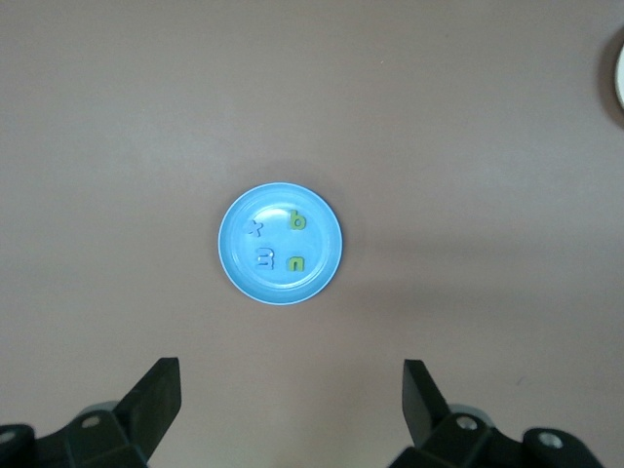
Distance of point <296, 408> from the lens, in cm? Answer in a sentence. -> It's about 67.2 cm away.
Distance of point <204, 201> from the lens, in cm? Answer in a sentence. -> It's about 62.5 cm away.
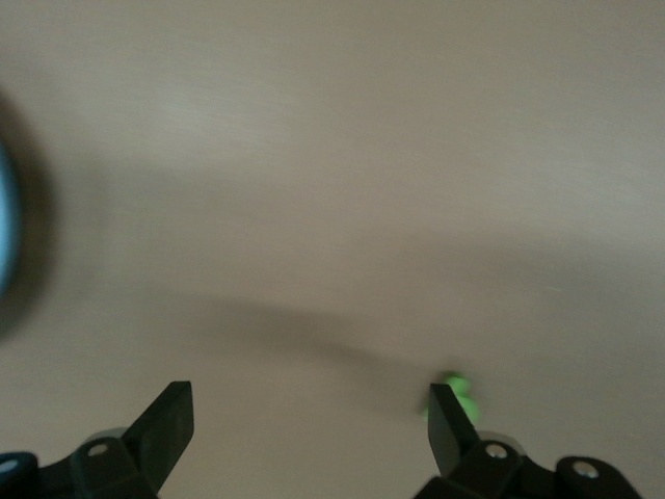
Distance of point <643, 30> from the lens, in cm? Answer in a sentence. -> It's about 19.7 cm away.
Distance of point <126, 447> from the lens, in cm? Answer in a sentence. -> It's about 10.9 cm away.
